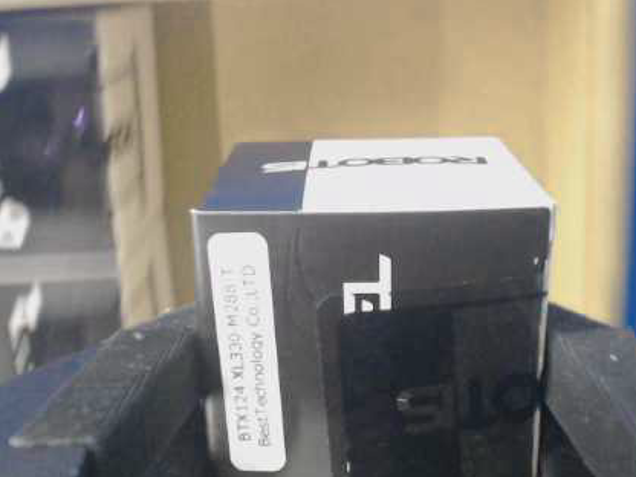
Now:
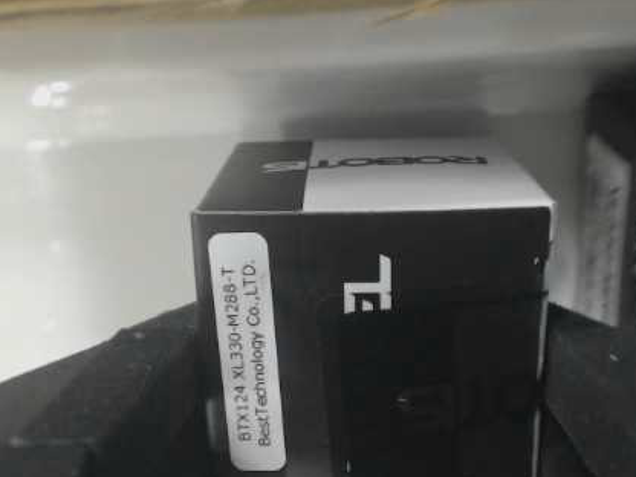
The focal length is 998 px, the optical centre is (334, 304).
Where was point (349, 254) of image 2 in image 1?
moved
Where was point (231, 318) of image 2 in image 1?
moved
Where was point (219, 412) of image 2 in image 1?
moved
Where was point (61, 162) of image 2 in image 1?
out of view
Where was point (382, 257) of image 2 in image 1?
moved
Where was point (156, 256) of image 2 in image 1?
out of view
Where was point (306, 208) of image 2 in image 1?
moved
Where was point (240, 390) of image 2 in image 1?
moved
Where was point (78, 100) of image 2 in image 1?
out of view
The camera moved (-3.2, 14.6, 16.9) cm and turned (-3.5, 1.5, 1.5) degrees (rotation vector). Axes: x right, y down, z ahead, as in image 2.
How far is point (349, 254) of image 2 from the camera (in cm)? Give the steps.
Same point in image 1: it moved, so can't triangulate
Depth by eye ≈ 13.0 cm
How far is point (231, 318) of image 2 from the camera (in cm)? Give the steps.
Same point in image 1: it moved, so can't triangulate
Depth by eye ≈ 13.4 cm
